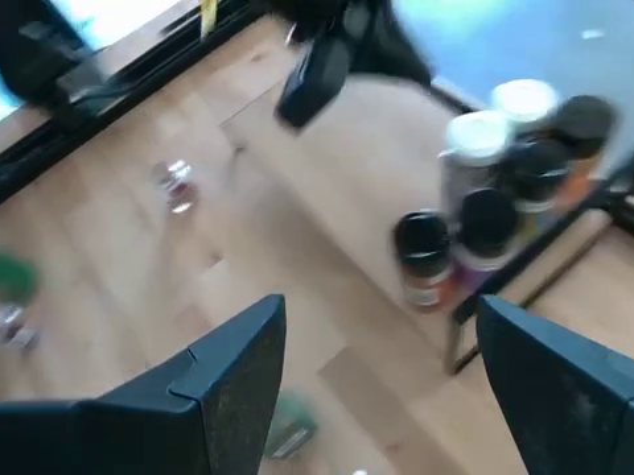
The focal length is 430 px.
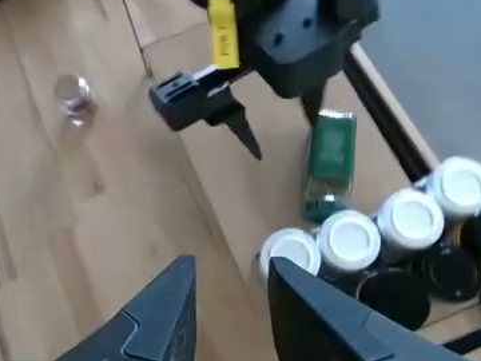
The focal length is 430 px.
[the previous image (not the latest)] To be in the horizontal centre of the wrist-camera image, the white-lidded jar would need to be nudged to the left.
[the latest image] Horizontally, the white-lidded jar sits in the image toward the right.
